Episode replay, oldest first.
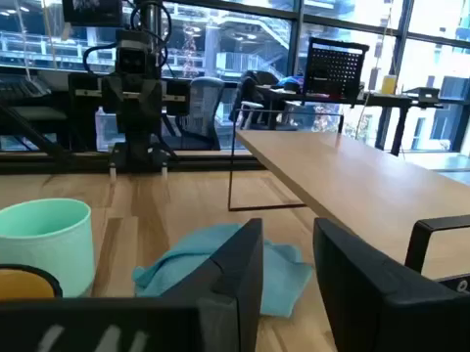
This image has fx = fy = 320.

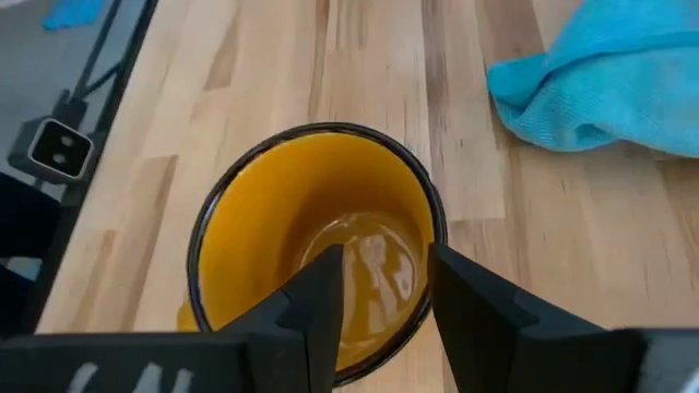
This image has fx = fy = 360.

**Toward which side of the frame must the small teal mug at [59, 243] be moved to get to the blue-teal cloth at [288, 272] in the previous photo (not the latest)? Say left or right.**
right

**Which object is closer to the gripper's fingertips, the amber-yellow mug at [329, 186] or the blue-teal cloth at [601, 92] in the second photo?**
amber-yellow mug

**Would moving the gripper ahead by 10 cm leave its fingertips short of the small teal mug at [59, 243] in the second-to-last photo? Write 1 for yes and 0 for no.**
1

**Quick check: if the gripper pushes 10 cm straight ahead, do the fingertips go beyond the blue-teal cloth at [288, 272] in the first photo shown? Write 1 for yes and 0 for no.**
0

